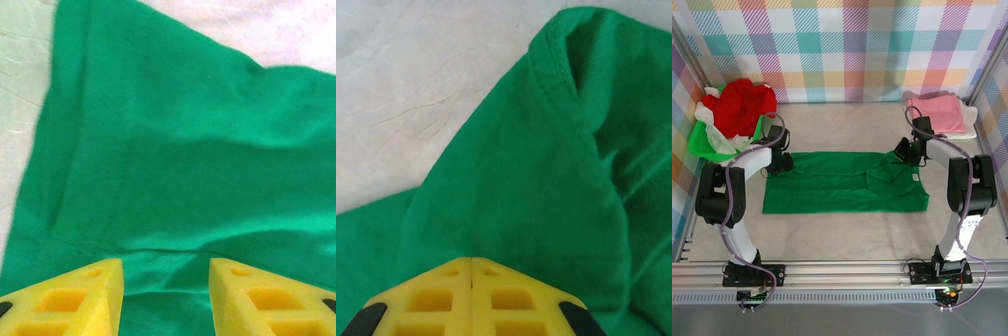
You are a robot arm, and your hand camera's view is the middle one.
| the green t-shirt near (526, 210) sideways distance from gripper | 0.8 inches to the right |
| the green t-shirt near (526, 210) approach depth from the jaw tips | 0.7 inches |
| fingers-to-green t-shirt near (526, 210) vertical offset, tool frame | 0.5 inches up |
